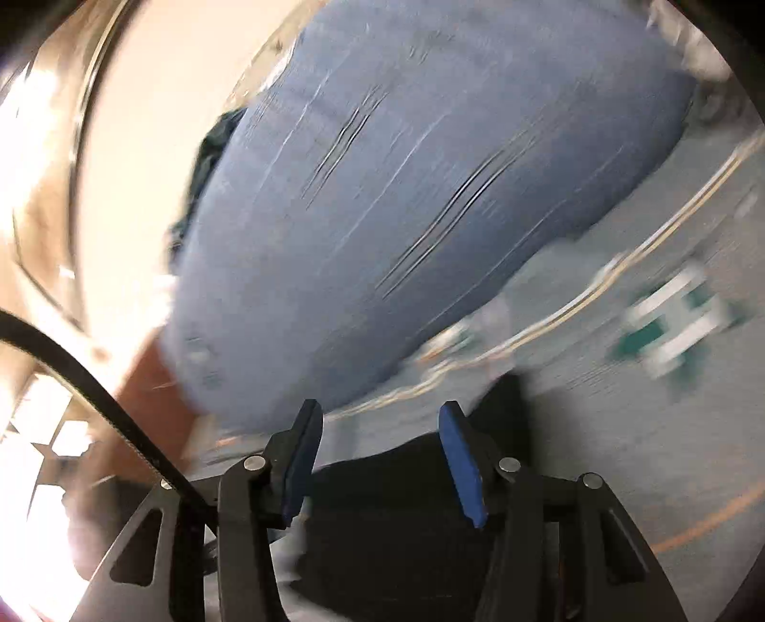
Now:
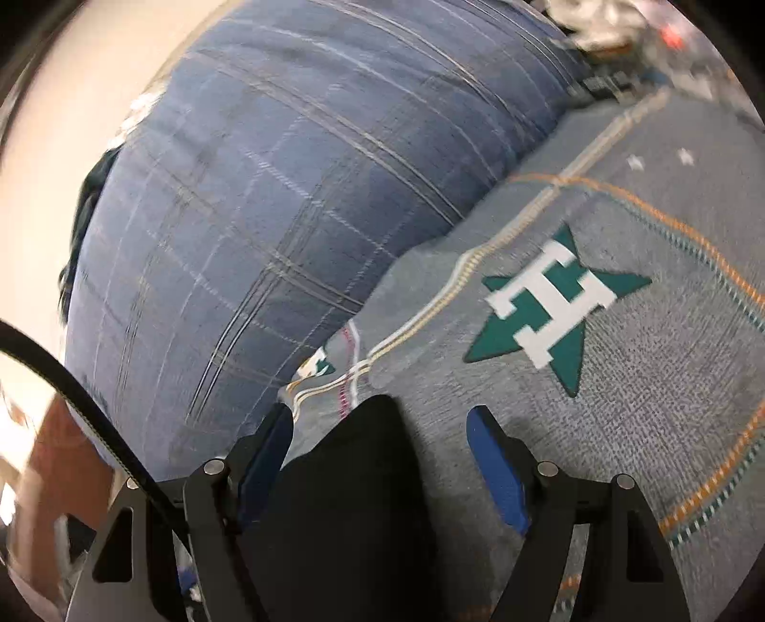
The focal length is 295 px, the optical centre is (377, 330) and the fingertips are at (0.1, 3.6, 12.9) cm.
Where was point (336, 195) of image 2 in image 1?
[491, 185]
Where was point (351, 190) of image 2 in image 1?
[505, 182]
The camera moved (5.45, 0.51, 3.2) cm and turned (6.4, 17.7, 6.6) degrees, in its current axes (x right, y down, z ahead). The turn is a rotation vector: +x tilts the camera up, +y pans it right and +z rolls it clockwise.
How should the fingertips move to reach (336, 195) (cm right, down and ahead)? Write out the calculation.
In image 1: (491, 185)
Lens distortion: too large to triangulate
Depth by eye ~ 26.9 cm
Right of the camera ~ -4.1 cm
Down from the camera ~ -13.3 cm
From the fingertips = (right, down, depth) - fingertips = (-4.1, -13.3, 26.9) - (0.1, 3.6, 12.9) = (-4.2, -16.9, 14.0) cm
Between the fingers? no
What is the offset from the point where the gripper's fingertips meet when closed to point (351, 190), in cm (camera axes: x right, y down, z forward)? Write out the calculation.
In image 1: (505, 182)
Lens distortion: too large to triangulate
Depth by eye ~ 26.7 cm
Right of the camera ~ -2.6 cm
Down from the camera ~ -13.8 cm
From the fingertips = (right, down, depth) - fingertips = (-2.6, -13.8, 26.7) - (0.1, 3.6, 12.9) = (-2.7, -17.4, 13.8) cm
Between the fingers? no
